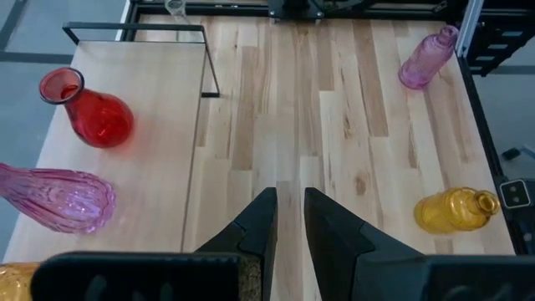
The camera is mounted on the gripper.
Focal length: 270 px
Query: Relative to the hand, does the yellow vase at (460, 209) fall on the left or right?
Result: right
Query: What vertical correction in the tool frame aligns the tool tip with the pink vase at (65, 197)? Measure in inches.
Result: down 3.1 in
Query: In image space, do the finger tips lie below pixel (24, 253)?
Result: no
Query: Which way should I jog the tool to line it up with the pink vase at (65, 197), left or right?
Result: left
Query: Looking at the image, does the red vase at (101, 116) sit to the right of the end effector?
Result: no
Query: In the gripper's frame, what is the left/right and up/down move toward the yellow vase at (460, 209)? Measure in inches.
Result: right 10.2 in, down 5.9 in
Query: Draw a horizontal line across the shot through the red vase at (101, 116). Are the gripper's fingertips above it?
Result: no
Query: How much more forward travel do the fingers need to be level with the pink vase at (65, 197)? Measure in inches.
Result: about 5.6 in
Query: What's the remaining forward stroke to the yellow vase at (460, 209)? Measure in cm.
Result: about 23.5 cm
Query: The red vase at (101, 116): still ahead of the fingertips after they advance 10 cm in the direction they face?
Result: yes
